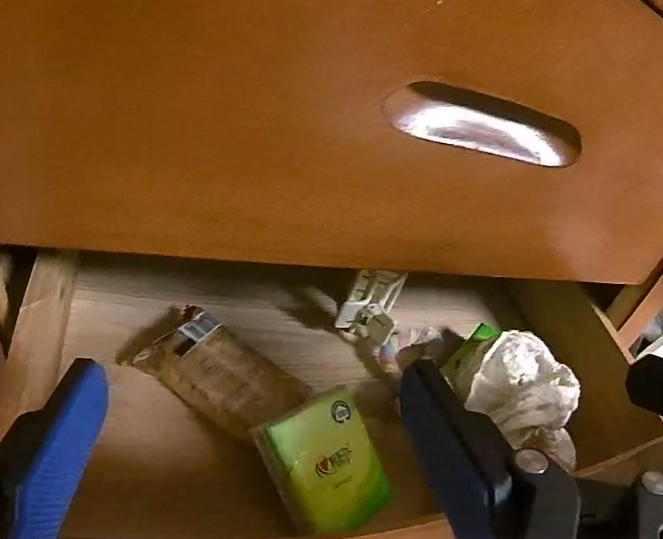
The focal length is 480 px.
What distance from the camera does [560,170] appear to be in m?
0.19

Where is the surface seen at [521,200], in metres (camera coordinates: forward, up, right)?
(0.197, 0.029, 0.085)

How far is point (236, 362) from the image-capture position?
0.777 feet

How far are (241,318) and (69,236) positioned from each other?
0.487 ft

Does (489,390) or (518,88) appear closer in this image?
(518,88)

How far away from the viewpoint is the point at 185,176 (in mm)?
150

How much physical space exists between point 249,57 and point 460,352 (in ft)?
0.76

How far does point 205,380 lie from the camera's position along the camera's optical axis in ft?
0.74

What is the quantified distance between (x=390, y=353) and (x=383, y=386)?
0.02m

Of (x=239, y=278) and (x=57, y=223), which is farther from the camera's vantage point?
(x=239, y=278)

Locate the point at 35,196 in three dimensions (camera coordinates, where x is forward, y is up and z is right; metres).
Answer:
(0.137, 0.024, -0.100)

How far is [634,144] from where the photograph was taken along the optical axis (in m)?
0.19

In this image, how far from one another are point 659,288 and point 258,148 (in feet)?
0.99

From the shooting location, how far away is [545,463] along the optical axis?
7.9 centimetres

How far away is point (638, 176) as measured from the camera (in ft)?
0.68

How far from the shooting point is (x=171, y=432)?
216 mm

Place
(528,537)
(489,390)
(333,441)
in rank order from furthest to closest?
(489,390), (333,441), (528,537)

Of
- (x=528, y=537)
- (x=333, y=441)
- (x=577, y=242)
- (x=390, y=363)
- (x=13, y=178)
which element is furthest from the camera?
(x=390, y=363)

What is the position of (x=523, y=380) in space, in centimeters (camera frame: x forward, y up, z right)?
(26.5, -6.6, 11.7)

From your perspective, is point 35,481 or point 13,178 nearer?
point 35,481

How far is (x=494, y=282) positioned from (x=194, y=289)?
0.26 metres

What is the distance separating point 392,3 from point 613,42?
10.0 centimetres

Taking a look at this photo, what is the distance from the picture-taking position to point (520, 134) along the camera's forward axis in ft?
0.56
